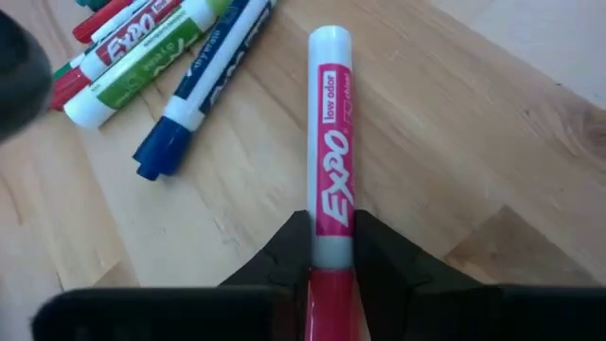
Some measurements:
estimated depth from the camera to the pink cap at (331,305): 91 millimetres.
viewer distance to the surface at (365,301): 86 millimetres.
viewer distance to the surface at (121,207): 140 millimetres.
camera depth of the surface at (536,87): 103 millimetres.
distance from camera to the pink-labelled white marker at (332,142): 104 millimetres.
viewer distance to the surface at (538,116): 100 millimetres.
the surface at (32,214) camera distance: 156 millimetres.
